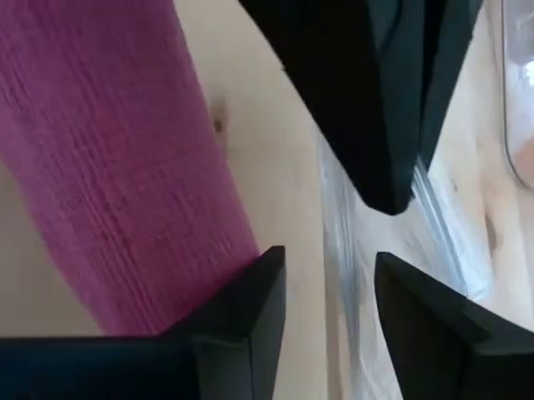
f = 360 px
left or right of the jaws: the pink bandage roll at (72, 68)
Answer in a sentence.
Aligning the TCP with the pink bandage roll at (72, 68) requires a shift to the left.
